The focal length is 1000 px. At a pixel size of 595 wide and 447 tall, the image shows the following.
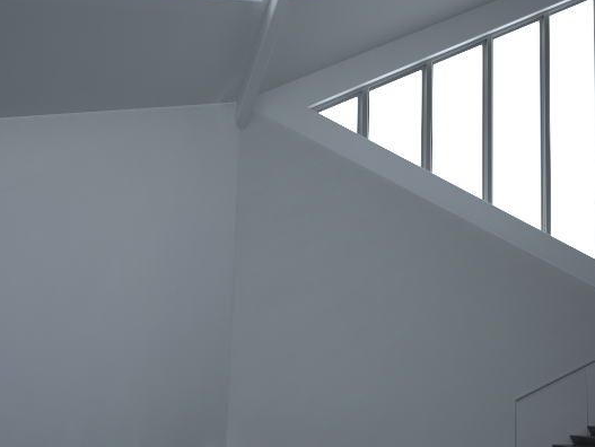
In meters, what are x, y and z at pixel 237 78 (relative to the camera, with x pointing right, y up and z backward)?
(-0.95, 2.31, -16.01)

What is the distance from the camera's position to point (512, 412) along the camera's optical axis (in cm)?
1752

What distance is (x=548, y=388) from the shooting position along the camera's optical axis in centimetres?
1784

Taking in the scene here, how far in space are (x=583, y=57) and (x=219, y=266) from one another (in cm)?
904

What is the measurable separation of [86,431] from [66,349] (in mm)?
1133

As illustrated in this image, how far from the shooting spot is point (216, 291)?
51.5ft

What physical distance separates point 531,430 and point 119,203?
8.61 m

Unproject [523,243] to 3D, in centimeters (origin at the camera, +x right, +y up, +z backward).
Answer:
(411, -36, -1813)

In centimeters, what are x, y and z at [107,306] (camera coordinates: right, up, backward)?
(-252, -110, -1335)

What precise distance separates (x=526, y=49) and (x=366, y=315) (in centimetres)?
654

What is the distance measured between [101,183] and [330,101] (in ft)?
18.7

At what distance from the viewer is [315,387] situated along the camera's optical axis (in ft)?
53.7

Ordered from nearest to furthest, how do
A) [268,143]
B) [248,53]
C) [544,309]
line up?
[248,53], [268,143], [544,309]

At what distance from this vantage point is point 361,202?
17.1 metres

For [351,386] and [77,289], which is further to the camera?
[351,386]

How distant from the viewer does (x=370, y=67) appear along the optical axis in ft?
57.8

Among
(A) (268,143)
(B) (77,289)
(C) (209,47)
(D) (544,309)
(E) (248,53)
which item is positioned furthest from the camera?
(D) (544,309)

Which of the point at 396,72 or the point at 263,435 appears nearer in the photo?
the point at 263,435

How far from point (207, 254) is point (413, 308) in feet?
12.8

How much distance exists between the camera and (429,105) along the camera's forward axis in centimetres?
1848

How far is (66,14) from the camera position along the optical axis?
1164 cm

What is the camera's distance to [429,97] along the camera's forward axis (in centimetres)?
1849

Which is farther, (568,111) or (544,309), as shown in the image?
(568,111)
